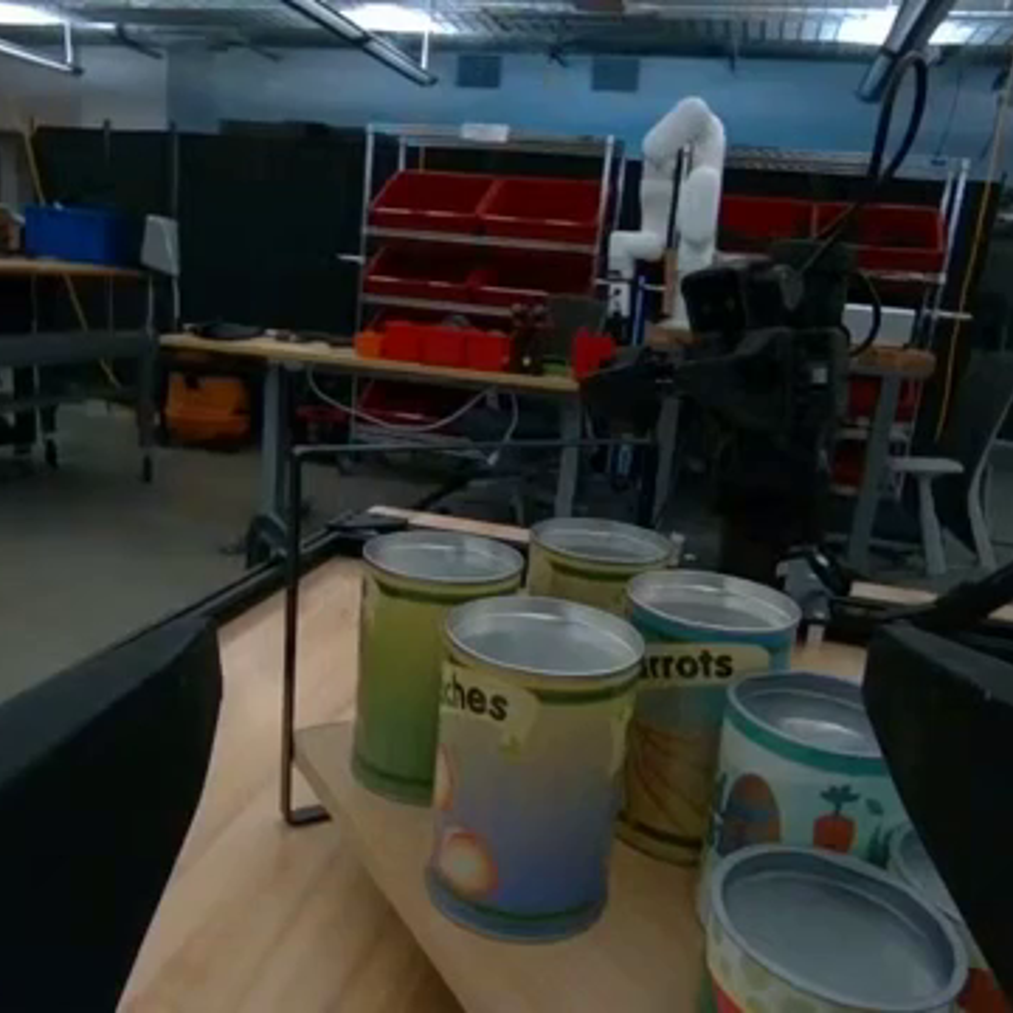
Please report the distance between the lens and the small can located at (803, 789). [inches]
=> 11 in.
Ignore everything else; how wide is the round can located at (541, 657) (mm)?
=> 57 mm.
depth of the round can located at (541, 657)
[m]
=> 0.29 m.
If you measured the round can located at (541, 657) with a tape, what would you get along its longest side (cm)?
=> 11 cm.
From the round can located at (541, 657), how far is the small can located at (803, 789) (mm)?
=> 90 mm.
